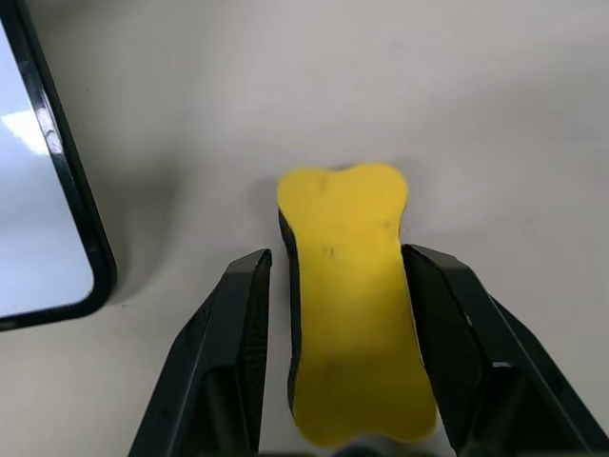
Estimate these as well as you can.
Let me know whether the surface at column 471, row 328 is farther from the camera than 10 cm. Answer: nope
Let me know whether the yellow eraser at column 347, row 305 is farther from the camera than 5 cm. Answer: yep
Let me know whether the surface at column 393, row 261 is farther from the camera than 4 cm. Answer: yep
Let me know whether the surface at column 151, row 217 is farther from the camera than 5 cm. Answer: yep
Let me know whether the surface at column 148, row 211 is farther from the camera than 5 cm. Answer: yep
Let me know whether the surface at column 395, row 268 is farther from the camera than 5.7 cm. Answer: yep
